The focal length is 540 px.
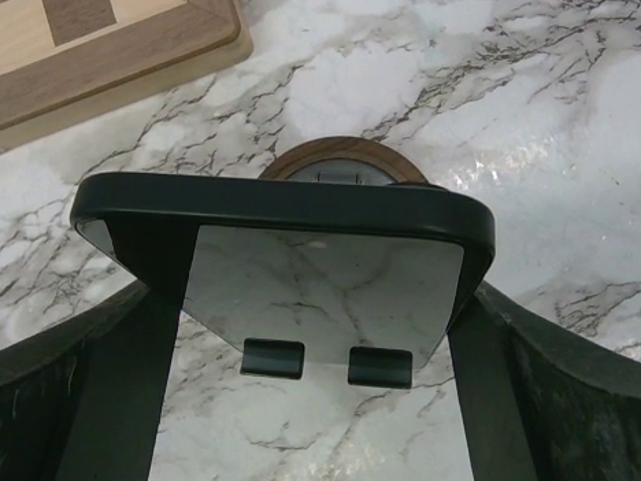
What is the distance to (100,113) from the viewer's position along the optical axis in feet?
0.855

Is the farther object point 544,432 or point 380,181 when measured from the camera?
point 380,181

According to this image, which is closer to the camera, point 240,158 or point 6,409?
point 6,409

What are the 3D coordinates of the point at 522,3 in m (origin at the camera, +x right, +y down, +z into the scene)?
(0.093, -0.109, 0.237)

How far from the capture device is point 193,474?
0.250 metres

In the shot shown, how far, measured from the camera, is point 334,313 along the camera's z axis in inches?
5.48

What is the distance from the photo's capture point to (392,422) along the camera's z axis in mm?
239

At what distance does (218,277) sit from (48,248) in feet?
0.610

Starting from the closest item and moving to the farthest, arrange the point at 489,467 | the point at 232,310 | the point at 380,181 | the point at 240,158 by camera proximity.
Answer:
the point at 489,467 → the point at 232,310 → the point at 380,181 → the point at 240,158

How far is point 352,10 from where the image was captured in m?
0.248

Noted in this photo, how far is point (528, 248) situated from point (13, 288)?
244 millimetres

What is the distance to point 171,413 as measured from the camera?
253mm

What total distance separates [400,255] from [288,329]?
8.6cm

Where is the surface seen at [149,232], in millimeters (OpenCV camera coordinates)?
(-28, -1, 91)

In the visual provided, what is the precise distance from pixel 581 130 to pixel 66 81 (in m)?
0.231

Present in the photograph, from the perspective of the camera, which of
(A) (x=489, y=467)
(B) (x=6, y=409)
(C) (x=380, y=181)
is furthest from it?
(C) (x=380, y=181)

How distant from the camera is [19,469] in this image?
0.077m

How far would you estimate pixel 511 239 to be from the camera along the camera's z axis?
0.770 ft

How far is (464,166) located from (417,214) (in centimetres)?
17.0

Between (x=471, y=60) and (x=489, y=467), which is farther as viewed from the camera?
(x=471, y=60)

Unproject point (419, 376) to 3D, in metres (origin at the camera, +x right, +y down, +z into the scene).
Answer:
(0.044, 0.059, 0.238)

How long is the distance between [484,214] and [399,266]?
0.019 metres

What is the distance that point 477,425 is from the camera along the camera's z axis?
0.117 m
